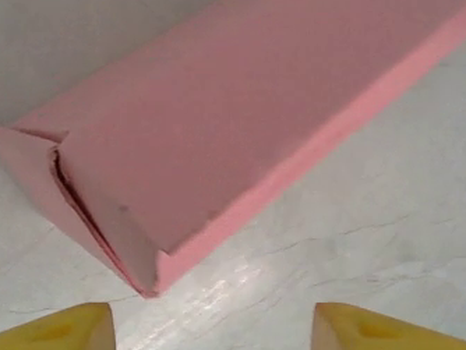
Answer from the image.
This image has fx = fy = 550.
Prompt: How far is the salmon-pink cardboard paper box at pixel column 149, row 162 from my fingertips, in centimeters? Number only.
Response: 3.5

